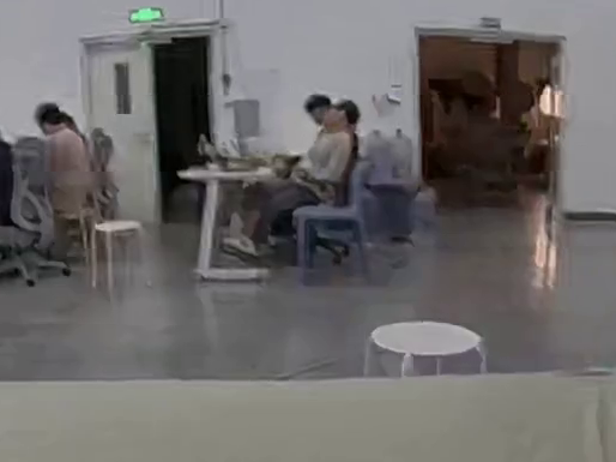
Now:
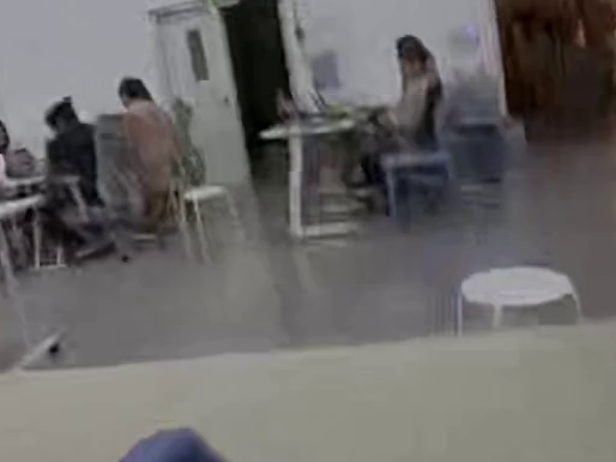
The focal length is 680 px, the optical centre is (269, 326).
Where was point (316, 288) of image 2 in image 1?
[221, 328]
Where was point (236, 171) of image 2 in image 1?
[148, 207]
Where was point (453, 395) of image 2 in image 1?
[367, 434]
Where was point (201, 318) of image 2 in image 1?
[105, 349]
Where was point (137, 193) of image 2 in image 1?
[49, 219]
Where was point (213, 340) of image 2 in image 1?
[117, 372]
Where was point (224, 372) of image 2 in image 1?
[140, 398]
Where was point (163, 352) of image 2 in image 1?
[66, 379]
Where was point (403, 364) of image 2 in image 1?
[317, 403]
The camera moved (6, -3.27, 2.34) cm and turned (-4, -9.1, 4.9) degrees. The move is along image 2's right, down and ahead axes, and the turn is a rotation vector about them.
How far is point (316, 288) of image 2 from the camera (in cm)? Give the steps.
Same point in image 1: (221, 328)
Lens distortion: small
With the camera's turn undone = (221, 328) rotated by (4, 9.1, -4.9) degrees = (327, 280)
Parallax in x = 327 - 316 = 11 px
Pixels from centre = 327 - 269 = 58 px
Depth = (focal length * move right - pixels from centre * move ahead) / parallax = (680 * 6 - 58 * 2.34) / 11 = (4080 - 135.72) / 11 = 3944.28 / 11 = 358.6 cm
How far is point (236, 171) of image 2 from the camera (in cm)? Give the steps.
Same point in image 1: (148, 207)
Lens distortion: small
With the camera's turn undone = (148, 207) rotated by (4, 9.1, -4.9) degrees = (245, 166)
Parallax in x = 245 - 236 = 9 px, too small to triangulate
Estimated depth: about 728.4 cm
